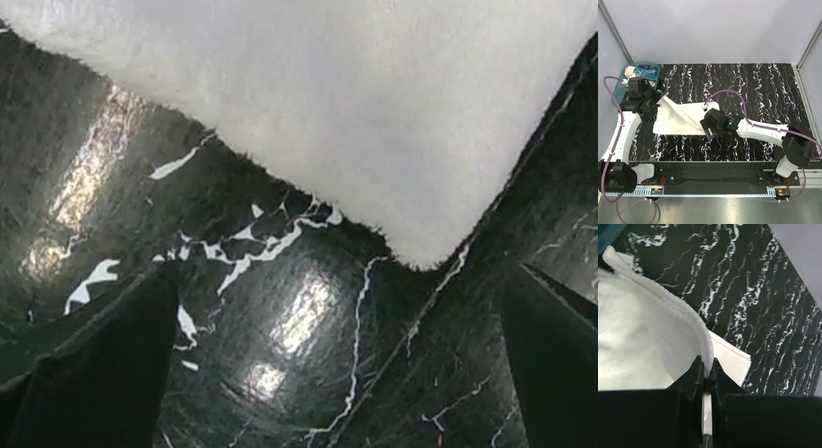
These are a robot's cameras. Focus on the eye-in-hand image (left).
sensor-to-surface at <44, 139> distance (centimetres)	23
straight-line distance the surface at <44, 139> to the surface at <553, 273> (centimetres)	18
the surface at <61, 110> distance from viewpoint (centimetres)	22
